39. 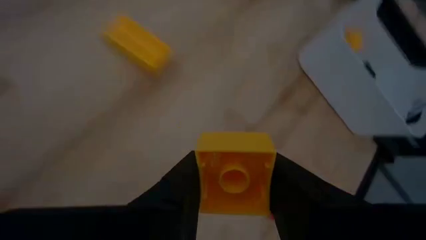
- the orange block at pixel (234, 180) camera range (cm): 9
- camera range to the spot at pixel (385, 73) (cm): 37
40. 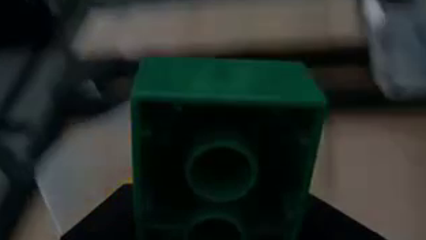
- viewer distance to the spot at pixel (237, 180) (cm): 7
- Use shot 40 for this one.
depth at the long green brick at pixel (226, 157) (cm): 8
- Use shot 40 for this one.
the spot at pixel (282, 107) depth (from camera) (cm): 7
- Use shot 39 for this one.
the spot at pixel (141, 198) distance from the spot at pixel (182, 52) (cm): 23
